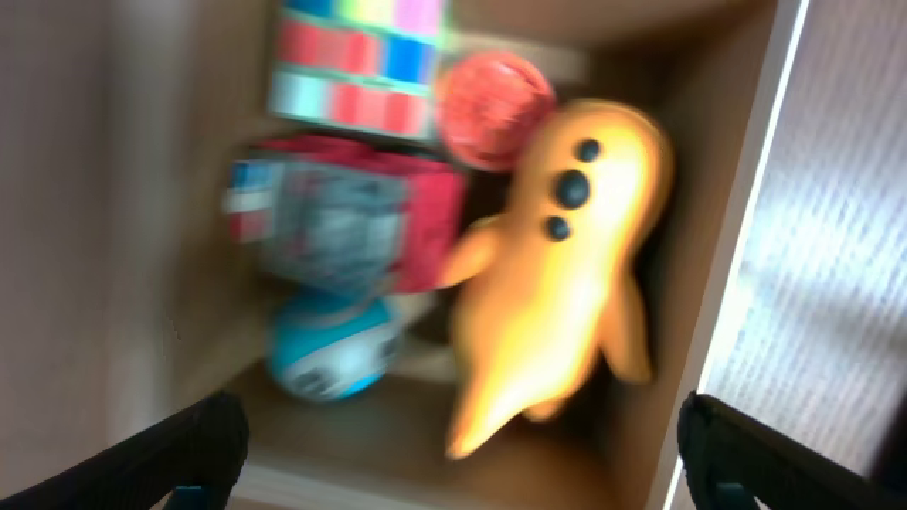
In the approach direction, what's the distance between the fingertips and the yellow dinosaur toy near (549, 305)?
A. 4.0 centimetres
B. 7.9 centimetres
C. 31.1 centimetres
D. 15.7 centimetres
B

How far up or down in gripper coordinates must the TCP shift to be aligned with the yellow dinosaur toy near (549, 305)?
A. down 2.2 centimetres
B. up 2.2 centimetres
A

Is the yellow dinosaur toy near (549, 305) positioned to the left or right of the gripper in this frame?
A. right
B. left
A

